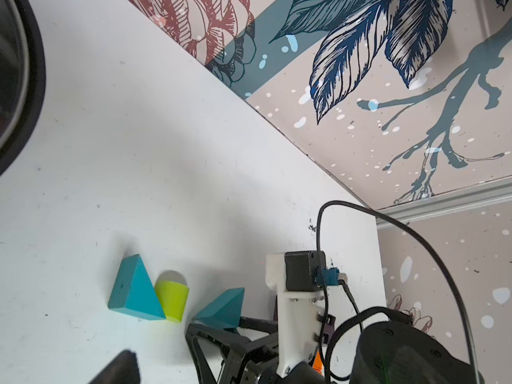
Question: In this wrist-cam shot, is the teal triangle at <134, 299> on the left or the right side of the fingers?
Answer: Left.

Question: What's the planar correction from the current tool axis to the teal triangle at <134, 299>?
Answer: Left 4.1in / down 3.6in.

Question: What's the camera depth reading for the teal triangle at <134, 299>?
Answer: 9.4in.

